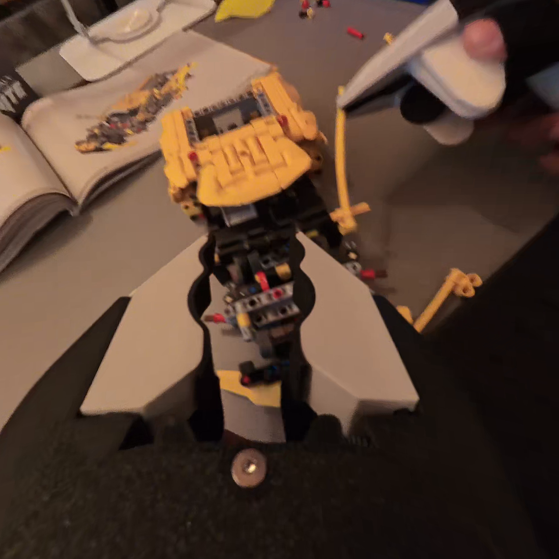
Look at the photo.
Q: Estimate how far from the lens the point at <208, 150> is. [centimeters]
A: 18.4 cm
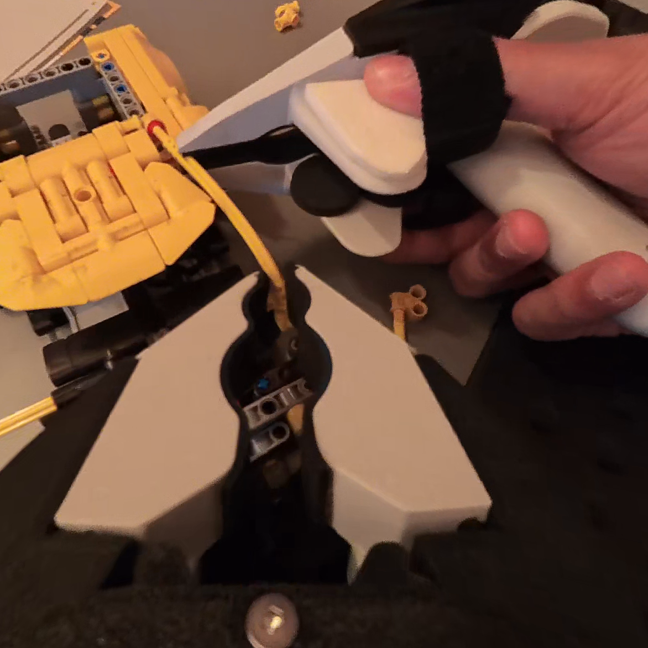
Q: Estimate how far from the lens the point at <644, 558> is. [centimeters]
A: 15.7 cm
